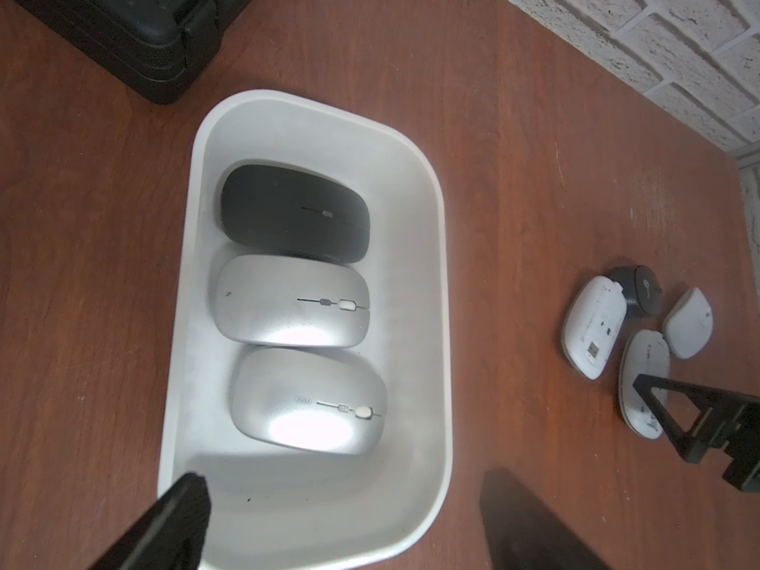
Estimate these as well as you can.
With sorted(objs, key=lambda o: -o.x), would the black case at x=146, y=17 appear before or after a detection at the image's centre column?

after

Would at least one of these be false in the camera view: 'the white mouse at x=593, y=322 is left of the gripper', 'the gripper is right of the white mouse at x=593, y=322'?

yes

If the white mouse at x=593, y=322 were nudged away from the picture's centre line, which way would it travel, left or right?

right

